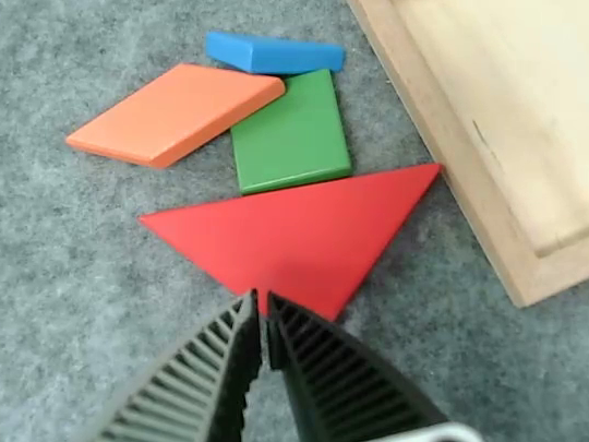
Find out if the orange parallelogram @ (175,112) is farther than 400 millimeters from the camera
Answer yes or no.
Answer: No.
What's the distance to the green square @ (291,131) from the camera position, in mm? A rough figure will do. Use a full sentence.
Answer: The green square @ (291,131) sits 163 millimeters from the camera.
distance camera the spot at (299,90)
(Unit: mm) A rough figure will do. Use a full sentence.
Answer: The range from the camera to the spot at (299,90) is 167 millimeters.
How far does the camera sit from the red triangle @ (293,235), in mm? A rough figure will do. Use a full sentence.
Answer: The camera sees the red triangle @ (293,235) at a depth of 151 millimeters.
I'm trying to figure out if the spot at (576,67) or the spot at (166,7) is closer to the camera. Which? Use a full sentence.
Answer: Depth-wise, of the spot at (576,67) and the spot at (166,7), the nearer is the spot at (576,67).
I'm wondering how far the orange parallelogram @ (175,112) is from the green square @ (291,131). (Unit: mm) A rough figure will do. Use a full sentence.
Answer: The distance separating the green square @ (291,131) and the orange parallelogram @ (175,112) is roughly 39 millimeters.
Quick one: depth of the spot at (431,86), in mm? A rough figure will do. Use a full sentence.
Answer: In camera coordinates, the spot at (431,86) has a depth of 159 millimeters.
